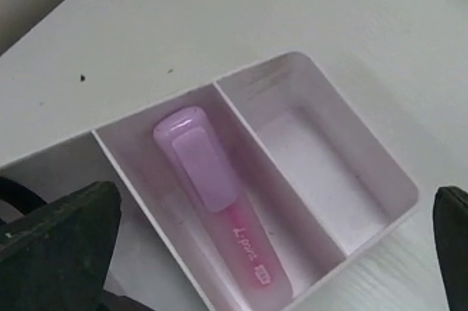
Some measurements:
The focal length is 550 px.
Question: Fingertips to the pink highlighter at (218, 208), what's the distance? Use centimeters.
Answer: 9.2 centimetres

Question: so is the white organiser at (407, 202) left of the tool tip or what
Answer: nope

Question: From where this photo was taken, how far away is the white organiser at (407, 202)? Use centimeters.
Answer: 25.5 centimetres

